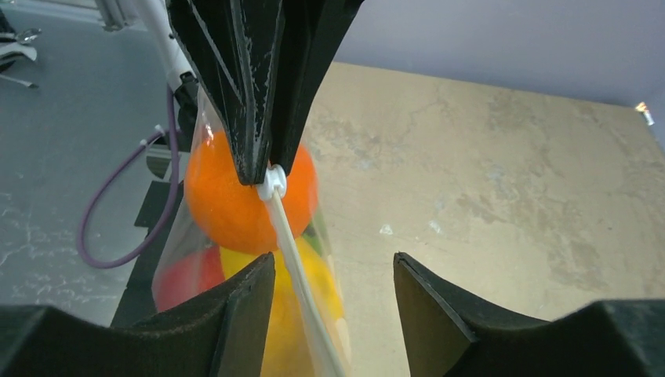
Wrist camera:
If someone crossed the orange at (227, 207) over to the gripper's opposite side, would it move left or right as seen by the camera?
right
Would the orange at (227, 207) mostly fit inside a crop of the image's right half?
no
